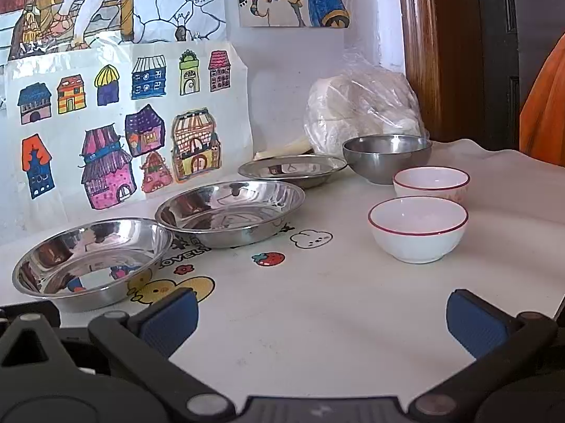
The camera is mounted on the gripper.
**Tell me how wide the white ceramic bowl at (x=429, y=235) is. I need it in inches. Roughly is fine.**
About 3 inches

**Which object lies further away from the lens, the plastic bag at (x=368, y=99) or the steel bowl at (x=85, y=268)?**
The plastic bag

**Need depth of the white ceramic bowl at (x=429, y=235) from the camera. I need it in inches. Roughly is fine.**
About 11 inches

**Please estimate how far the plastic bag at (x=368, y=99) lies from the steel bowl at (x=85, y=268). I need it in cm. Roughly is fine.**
About 47 centimetres

